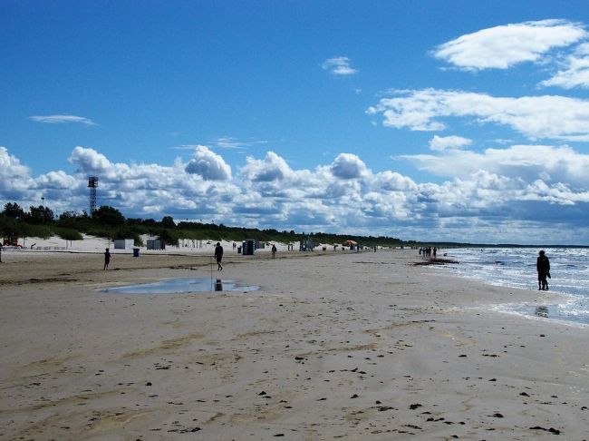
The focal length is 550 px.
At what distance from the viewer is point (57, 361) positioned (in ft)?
28.0

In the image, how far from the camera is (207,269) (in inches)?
1475

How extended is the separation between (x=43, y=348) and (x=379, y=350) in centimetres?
585

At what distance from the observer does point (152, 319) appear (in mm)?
13156

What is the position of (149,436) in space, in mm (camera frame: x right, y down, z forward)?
(-1373, 2053, 5199)

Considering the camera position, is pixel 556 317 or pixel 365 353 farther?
pixel 556 317

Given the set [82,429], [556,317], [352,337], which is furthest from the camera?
[556,317]

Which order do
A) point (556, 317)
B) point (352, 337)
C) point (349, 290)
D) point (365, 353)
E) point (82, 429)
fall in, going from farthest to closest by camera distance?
point (349, 290), point (556, 317), point (352, 337), point (365, 353), point (82, 429)

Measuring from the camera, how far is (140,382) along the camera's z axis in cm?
732

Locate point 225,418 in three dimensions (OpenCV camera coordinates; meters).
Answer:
(-0.73, 2.09, 5.77)

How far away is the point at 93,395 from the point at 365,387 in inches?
134

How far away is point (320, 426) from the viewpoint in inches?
218

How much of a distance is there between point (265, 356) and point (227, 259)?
47987mm

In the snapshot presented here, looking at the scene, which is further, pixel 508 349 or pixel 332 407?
pixel 508 349

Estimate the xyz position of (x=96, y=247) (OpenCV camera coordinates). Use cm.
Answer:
(-2869, 387, 7931)

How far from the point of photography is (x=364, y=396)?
6.68 metres

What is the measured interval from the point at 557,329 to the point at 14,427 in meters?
11.4

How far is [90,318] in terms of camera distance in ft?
43.6

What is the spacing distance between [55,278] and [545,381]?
2511cm

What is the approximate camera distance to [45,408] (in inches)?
241

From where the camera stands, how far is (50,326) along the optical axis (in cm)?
1198

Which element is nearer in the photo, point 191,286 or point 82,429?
point 82,429

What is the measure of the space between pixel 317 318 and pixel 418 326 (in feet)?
8.36
